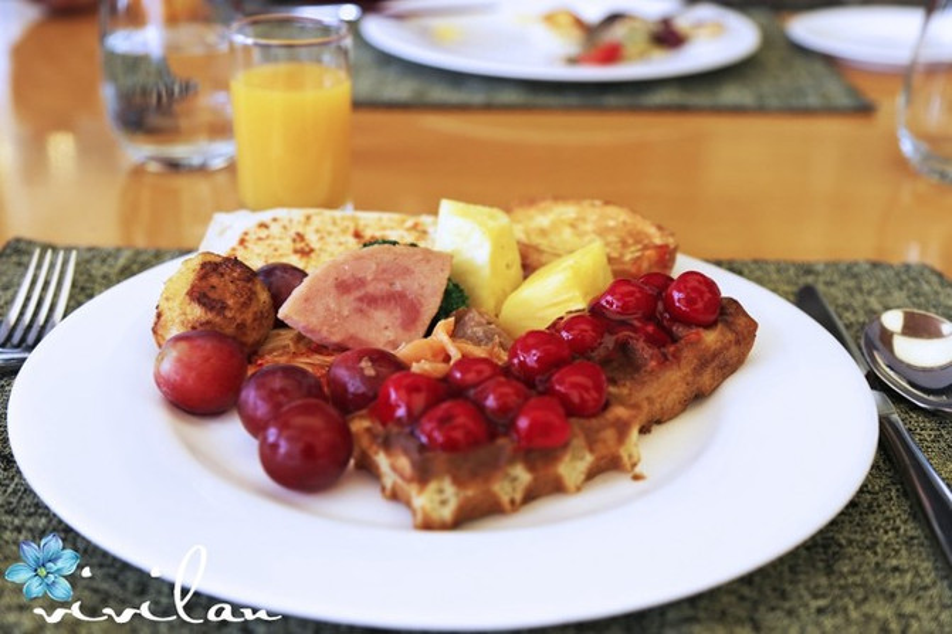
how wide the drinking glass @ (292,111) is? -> 5.2 centimeters
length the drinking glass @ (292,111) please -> 8.6 centimeters
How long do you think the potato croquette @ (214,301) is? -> 3.9 centimeters
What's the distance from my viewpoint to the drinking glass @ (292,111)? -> 70.9 centimeters
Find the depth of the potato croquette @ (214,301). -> 54.4 centimeters
